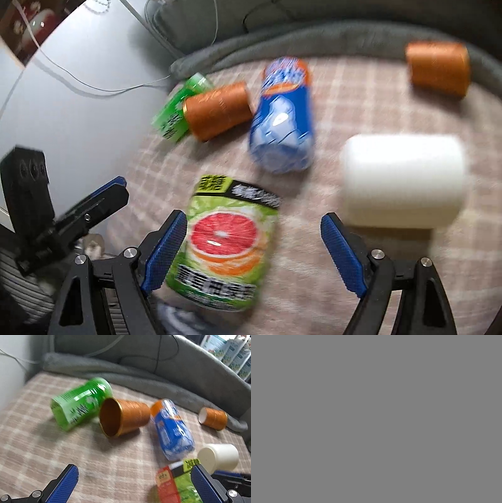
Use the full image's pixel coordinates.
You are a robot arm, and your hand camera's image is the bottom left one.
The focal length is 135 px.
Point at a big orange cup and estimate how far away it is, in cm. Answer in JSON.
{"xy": [123, 419], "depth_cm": 20.8}
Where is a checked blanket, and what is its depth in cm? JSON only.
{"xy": [28, 451], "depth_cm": 16.4}
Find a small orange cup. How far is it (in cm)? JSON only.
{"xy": [214, 418], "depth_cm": 36.2}
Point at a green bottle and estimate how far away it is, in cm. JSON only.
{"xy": [80, 405], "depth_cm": 20.6}
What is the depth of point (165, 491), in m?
0.163
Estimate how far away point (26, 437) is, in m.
0.175
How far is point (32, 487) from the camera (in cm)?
13.4
